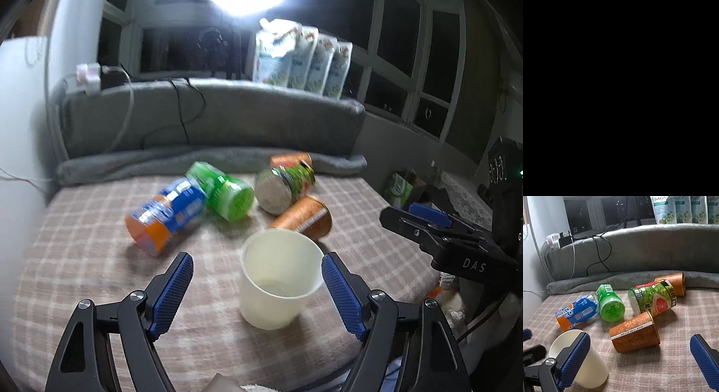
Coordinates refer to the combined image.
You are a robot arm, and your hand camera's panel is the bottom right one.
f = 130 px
Does the orange patterned cup at [635, 336] stretch wider than 1.4 inches?
Options: No | Yes
Yes

Please estimate the real-world length of the orange patterned cup at [635, 336], taking its longest visible dimension.
Options: 0.8 inches | 2.1 inches | 1.3 inches | 3.2 inches
3.2 inches

What's the camera depth reading for the orange patterned cup at [635, 336]?
Options: 8.9 inches | 5.2 inches
8.9 inches

